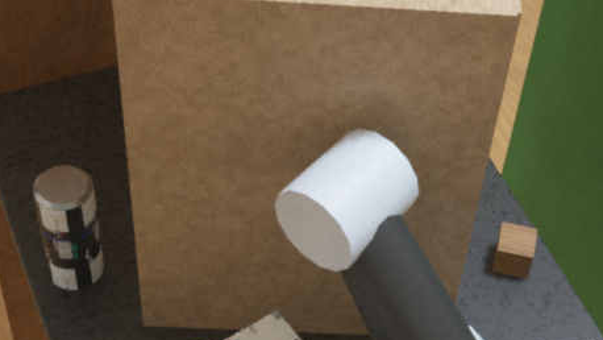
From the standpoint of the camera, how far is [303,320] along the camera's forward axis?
1.251 m

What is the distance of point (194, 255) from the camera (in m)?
1.173

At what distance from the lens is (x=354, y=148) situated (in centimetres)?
99.4

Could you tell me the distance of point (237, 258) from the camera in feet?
3.859

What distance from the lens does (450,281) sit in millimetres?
1193

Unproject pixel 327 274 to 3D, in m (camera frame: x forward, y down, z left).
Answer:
(1.191, 0.096, -0.023)

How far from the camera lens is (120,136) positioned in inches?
55.76

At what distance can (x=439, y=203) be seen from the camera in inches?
43.53

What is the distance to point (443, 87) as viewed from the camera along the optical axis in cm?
99.5

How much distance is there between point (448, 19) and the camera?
94.0 centimetres
